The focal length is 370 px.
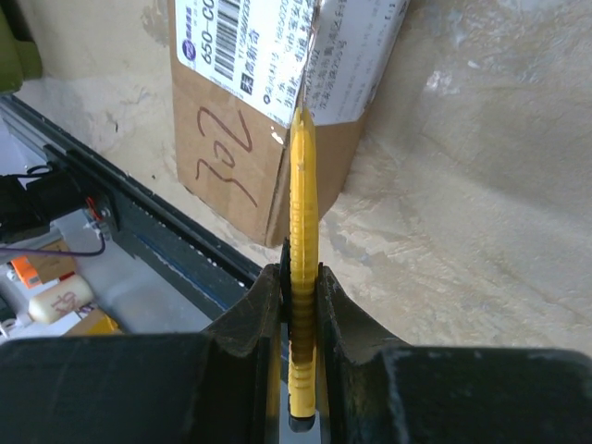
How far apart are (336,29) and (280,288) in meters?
0.087

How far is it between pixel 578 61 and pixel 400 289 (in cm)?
15.4

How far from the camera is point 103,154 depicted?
466 mm

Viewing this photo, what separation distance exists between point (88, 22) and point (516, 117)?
0.370m

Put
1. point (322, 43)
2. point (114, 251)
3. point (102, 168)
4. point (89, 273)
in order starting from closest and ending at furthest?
point (322, 43) < point (102, 168) < point (114, 251) < point (89, 273)

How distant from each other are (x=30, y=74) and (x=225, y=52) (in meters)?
0.462

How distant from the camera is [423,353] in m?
0.033

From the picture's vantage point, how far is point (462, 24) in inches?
5.78

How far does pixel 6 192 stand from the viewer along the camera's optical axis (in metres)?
0.466

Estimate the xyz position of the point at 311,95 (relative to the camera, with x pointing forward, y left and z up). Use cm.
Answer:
(13.4, -0.3, 4.9)

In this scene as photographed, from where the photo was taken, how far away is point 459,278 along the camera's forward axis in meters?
0.208

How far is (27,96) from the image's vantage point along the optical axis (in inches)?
21.64

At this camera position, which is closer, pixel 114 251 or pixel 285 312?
pixel 285 312

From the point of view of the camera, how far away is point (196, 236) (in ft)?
1.327

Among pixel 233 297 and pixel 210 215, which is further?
pixel 233 297

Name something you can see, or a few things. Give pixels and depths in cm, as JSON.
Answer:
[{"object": "slim yellow utility knife", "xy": [302, 203], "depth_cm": 11.5}]

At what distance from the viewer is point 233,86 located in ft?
0.478

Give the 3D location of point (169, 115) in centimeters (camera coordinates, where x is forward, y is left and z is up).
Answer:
(31.9, 11.8, 9.9)
